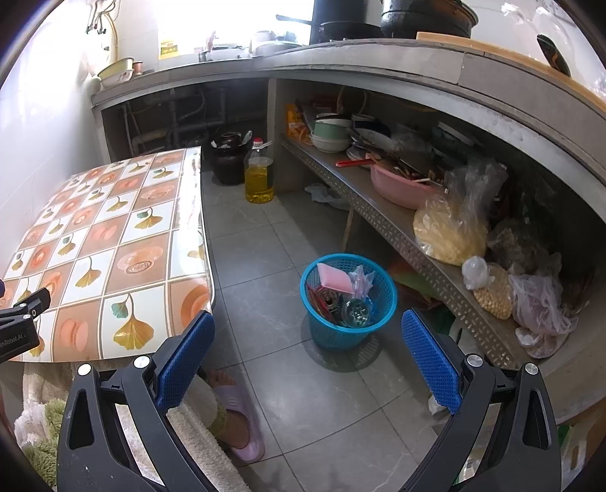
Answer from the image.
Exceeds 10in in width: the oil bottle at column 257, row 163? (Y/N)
N.
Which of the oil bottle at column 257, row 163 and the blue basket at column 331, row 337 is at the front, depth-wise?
It's the blue basket.
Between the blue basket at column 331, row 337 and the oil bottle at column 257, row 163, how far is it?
Roughly 91.0cm.
